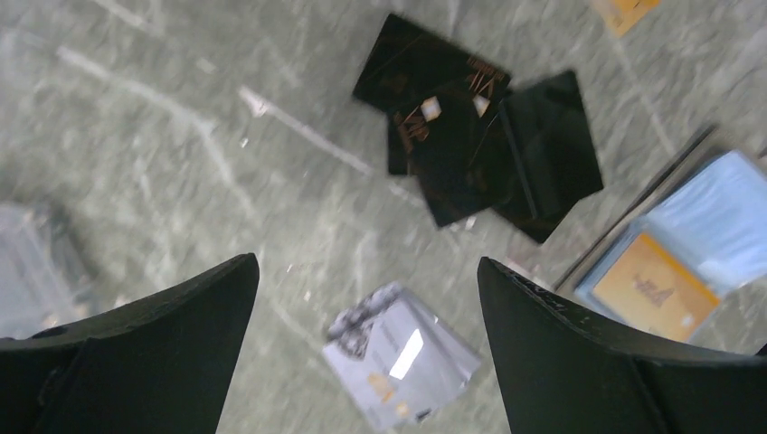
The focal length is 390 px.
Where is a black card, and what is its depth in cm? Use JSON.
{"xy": [456, 158], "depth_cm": 25.3}
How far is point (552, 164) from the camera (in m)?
0.260
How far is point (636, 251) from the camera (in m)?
0.268
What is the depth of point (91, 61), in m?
0.242
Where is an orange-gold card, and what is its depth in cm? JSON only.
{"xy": [648, 288], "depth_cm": 27.3}
